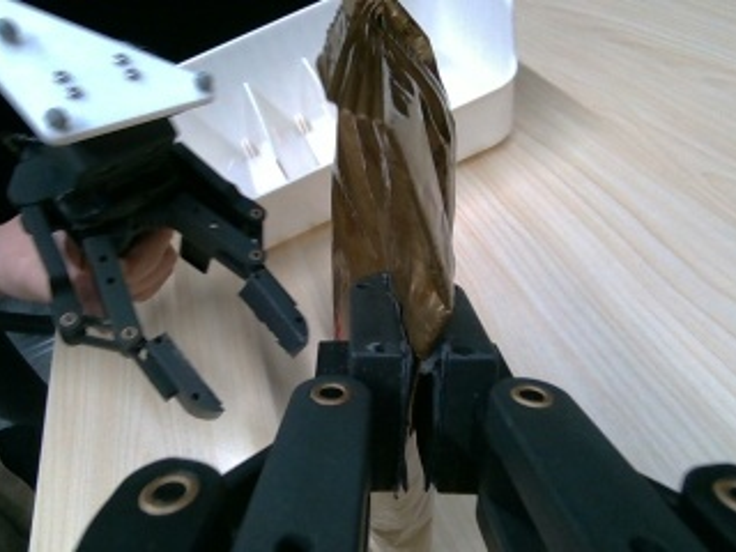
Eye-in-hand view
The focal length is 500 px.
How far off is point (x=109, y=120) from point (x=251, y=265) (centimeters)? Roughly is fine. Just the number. 8
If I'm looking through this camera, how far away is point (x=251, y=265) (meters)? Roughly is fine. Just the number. 0.23
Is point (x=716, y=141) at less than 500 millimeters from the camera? yes
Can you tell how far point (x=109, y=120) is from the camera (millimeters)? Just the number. 175
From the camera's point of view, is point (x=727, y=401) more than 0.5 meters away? no
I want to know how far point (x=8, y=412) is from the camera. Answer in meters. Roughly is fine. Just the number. 0.56
